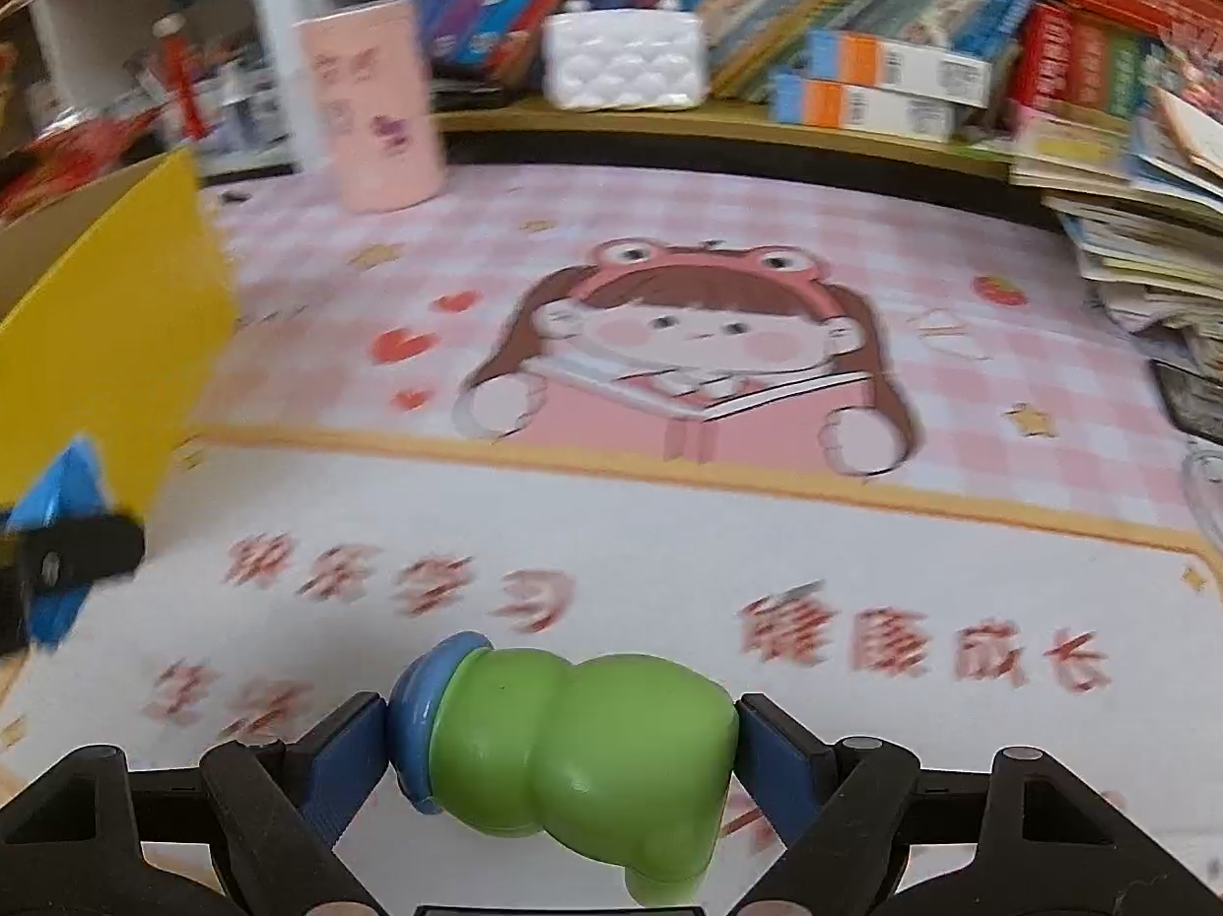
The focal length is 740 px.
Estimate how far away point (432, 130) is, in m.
0.49
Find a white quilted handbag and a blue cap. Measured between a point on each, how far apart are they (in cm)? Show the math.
White quilted handbag: pixel (601, 56), depth ≈ 48.8 cm
Blue cap: pixel (421, 687), depth ≈ 13.1 cm
Gap in the image plane ≈ 40.4 cm
Depth gap = 48.8 − 13.1 = 35.7 cm
Total distance = √(gap in the image plane² + depth gap²) = √(40.4² + 35.7²) = 53.9 cm
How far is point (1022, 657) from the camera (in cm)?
21.2
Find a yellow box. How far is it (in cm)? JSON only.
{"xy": [92, 314], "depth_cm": 25.3}
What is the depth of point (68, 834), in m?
0.07
